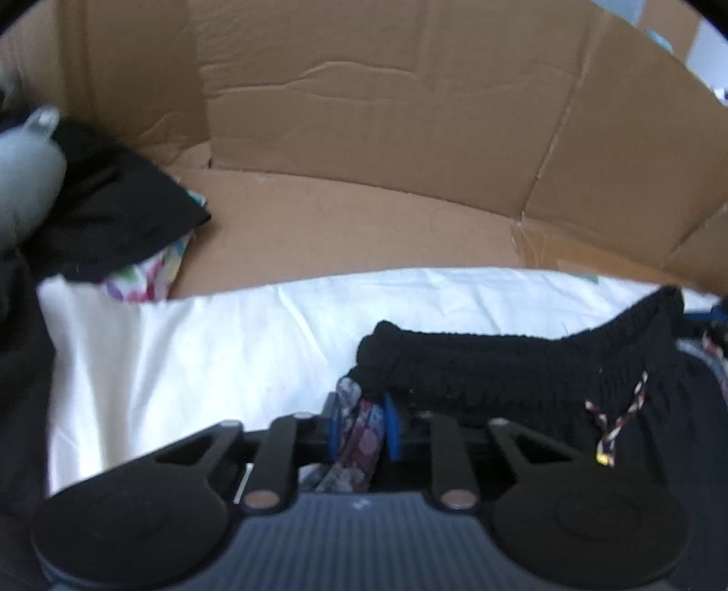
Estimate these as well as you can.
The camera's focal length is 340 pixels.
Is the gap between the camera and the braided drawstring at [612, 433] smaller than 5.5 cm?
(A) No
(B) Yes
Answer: A
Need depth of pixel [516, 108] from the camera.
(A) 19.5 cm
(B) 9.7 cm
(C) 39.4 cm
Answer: A
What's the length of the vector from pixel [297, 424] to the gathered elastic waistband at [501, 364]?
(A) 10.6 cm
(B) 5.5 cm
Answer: A
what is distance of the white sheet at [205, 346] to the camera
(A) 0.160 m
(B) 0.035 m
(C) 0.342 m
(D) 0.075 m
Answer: A
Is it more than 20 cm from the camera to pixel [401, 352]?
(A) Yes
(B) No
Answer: B
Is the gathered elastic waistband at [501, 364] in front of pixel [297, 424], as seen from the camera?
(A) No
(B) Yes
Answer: A
